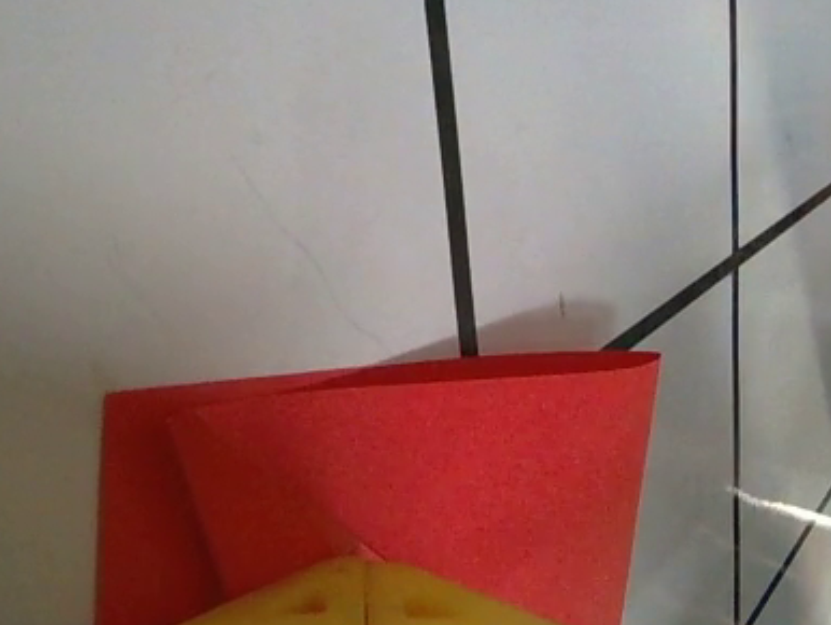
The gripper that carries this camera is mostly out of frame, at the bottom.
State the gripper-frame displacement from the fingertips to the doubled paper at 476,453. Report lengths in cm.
Right 1.5 cm, up 0.8 cm, forward 1.7 cm
